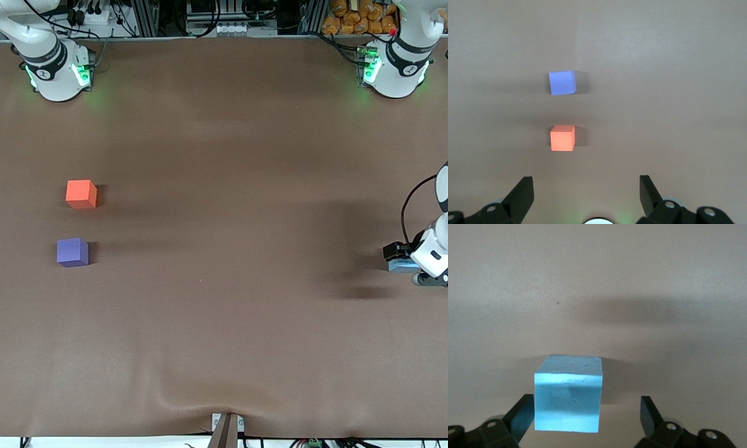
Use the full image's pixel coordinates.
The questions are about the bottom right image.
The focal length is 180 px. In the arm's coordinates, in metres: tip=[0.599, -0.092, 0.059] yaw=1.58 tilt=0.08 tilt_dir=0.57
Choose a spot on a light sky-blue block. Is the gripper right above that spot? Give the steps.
Light sky-blue block: at (568, 394)
Where the gripper would land: (587, 404)
Offset right in the picture: about -0.017 m
Offset up in the picture: about 0.010 m
Picture right, in the arm's axes = (cos(yaw), sin(yaw)) = (cos(1.58), sin(1.58)) = (-0.009, 1.000)
Picture up, in the arm's axes = (-sin(yaw), cos(yaw)) = (-1.000, -0.009)
Move = offset right * picture right + offset up * picture up = -0.017 * (-0.009, 1.000) + 0.010 * (-1.000, -0.009) = (-0.010, -0.017) m
Target = tip + move = (0.599, -0.092) + (-0.010, -0.017) = (0.589, -0.109) m
Length of the move = sqrt((-0.010)^2 + (-0.017)^2) = 0.01972 m
Lined up (within 0.02 m)? 0.01972 < 0.02, so yes
